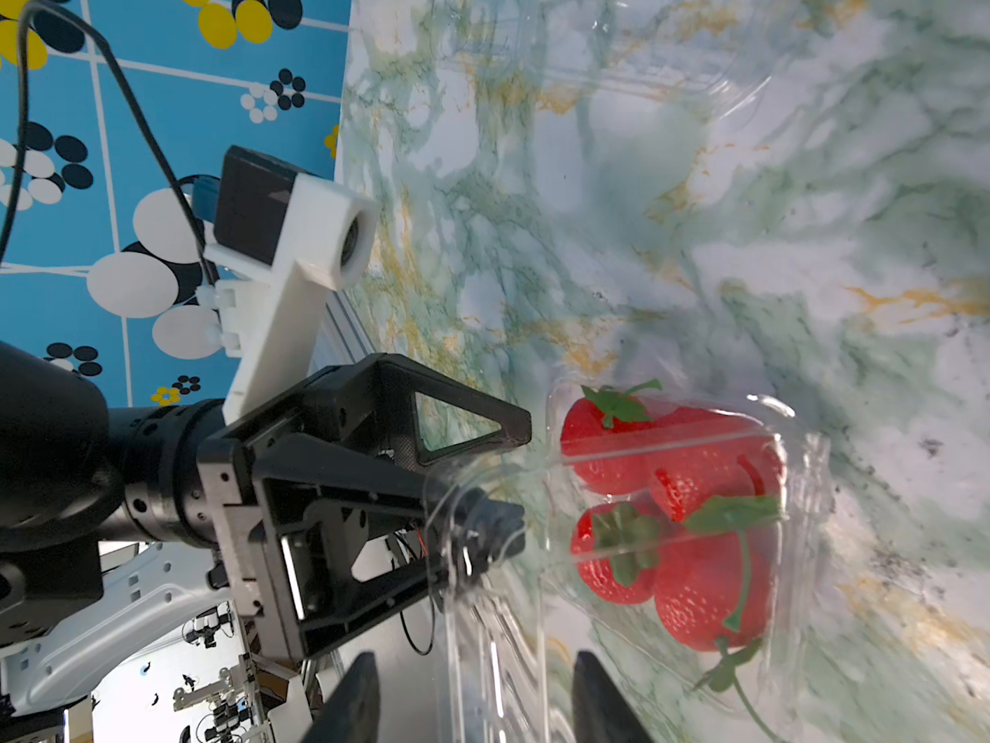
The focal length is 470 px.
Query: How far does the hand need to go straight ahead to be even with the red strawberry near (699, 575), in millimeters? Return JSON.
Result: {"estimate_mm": 50}
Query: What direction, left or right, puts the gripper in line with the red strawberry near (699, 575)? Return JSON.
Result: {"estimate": "right"}
